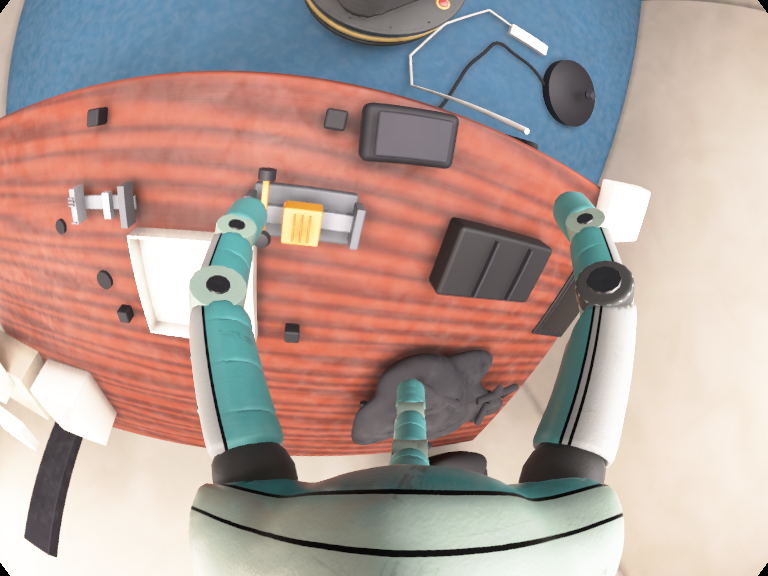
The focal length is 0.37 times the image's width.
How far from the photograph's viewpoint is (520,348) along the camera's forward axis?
71.9cm

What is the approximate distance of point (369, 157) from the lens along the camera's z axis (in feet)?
1.105

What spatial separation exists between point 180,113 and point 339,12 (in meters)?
0.657

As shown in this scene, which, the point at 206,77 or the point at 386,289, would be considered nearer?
the point at 206,77

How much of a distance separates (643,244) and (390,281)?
149.4 cm

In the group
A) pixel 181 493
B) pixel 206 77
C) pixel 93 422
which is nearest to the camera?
pixel 206 77

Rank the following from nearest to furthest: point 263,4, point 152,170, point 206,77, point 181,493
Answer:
1. point 206,77
2. point 152,170
3. point 263,4
4. point 181,493

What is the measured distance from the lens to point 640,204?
46.2 centimetres

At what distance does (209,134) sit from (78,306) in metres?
0.512

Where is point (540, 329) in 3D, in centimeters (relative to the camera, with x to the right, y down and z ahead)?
(41.7, 11.0, 67.4)

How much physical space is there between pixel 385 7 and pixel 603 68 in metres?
1.361

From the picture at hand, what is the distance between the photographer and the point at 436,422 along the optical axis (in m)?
0.615

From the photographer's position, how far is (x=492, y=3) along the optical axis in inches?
28.35

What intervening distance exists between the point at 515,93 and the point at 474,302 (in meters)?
1.090

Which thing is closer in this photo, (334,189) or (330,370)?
(334,189)

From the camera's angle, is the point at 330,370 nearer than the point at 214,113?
No

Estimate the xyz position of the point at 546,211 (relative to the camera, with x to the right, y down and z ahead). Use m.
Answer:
(0.318, -0.150, 0.480)

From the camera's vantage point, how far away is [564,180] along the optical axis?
0.447 m

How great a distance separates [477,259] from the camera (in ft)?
1.475

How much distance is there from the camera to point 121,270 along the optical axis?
0.365 metres

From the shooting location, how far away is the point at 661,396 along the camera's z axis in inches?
33.50

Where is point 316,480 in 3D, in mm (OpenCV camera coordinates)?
(-297, 848, 1032)

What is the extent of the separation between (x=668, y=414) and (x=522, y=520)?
1.675m
